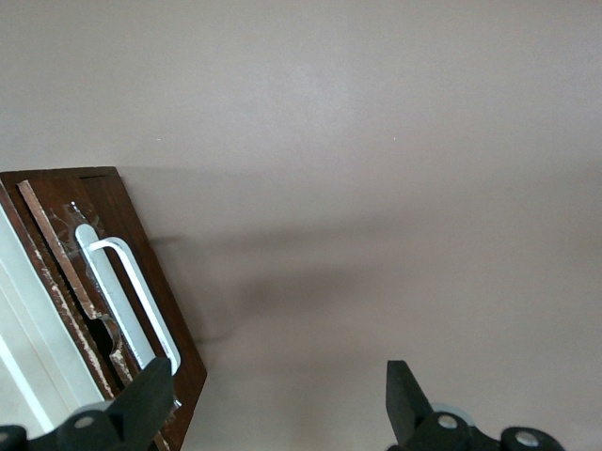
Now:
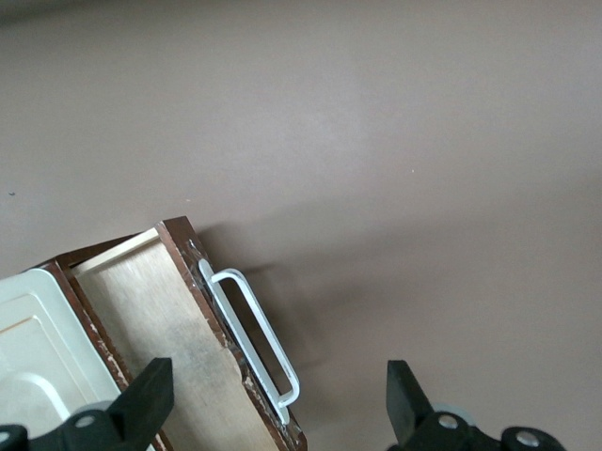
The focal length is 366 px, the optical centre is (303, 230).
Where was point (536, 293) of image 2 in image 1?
[496, 275]
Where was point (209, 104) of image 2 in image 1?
[190, 38]
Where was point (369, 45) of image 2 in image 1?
out of view
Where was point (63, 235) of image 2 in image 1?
[18, 161]
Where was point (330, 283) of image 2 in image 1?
[298, 243]
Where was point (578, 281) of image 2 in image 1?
[536, 268]
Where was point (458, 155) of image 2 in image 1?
[442, 128]
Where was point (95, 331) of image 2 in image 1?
[40, 259]
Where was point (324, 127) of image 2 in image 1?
[310, 80]
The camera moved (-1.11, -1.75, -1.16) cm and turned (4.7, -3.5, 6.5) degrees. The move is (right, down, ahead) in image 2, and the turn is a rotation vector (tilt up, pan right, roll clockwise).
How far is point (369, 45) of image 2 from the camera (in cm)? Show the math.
Same point in image 1: out of view, so can't triangulate
Depth ≈ 50.6 cm
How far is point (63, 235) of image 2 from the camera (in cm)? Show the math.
Same point in image 1: (18, 161)
Lens distortion: small
With the camera's turn undone = (18, 161) rotated by (-4.7, 3.5, -6.5) degrees = (50, 224)
Parallax in x = 50 - 63 = -13 px
Pixels from centre = 50 - 303 = -253 px
Depth = (focal length * move right - pixels from centre * move ahead) / parallax = (366 * (-1.11) - (-253) * (-1.16)) / (-13) = (-406.26 - 293.48) / (-13) = -699.74 / (-13) = 53.8 cm
